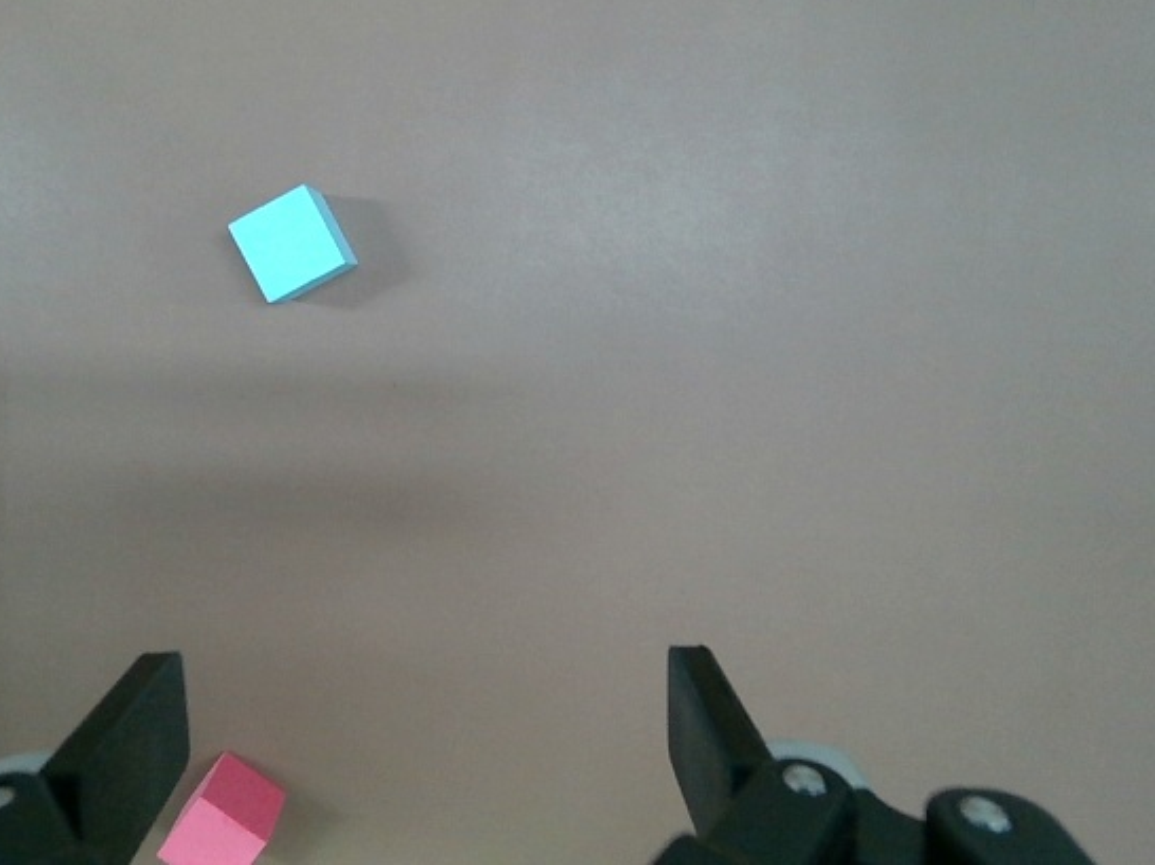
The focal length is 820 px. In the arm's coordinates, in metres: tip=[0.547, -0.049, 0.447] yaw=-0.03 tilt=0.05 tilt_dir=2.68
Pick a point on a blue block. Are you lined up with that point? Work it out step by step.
Blue block: at (292, 242)
Where the gripper would land: (490, 383)
Offset right in the picture ≈ -0.128 m
Offset up in the picture ≈ 0.103 m
Picture right, in the arm's axes = (cos(yaw), sin(yaw)) = (cos(-0.03), sin(-0.03)) = (1.000, -0.030)
Picture up, in the arm's axes = (-sin(yaw), cos(yaw)) = (0.030, 1.000)
Move = offset right × picture right + offset up × picture up = -0.128 × (1.000, -0.030) + 0.103 × (0.030, 1.000) = (-0.125, 0.107) m
Target = tip + move = (0.547, -0.049) + (-0.125, 0.107) = (0.422, 0.058) m
Distance to move = √((-0.125)² + 0.107²) = 0.165 m
Lined up (within 0.02 m)? 0.165 ≥ 0.02, so no
